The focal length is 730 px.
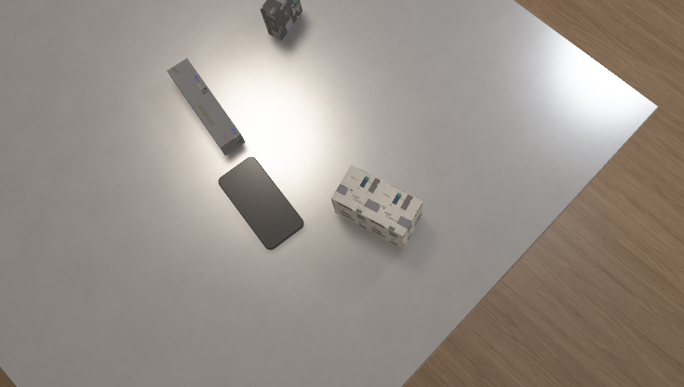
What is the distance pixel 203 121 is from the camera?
4.186 feet

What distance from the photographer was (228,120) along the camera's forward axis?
4.175 ft

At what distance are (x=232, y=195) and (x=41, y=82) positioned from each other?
0.44 m

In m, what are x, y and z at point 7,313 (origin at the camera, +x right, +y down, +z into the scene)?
(-0.559, 0.202, 1.236)

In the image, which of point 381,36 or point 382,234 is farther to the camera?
point 381,36

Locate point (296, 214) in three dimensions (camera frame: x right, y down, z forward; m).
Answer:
(-0.077, 0.035, 1.240)

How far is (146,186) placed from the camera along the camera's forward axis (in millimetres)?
1288

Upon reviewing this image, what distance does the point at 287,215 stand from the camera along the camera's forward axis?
124.1 cm

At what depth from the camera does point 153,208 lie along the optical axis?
4.180 feet

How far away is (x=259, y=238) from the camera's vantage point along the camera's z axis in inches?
48.56

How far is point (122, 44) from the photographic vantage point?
138.4 centimetres

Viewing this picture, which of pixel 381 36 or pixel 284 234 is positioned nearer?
pixel 284 234

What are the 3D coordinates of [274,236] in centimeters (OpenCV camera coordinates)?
(-11.4, 7.2, 123.1)

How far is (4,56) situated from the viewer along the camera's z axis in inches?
55.00

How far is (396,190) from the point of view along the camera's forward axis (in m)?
1.17

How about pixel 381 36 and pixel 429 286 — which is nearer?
pixel 429 286

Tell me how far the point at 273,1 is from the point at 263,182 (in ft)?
1.05

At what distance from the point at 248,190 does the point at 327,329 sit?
275 mm

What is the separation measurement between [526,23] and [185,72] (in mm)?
620

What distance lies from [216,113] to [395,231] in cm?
38.4

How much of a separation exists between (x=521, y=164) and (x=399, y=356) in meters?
0.38
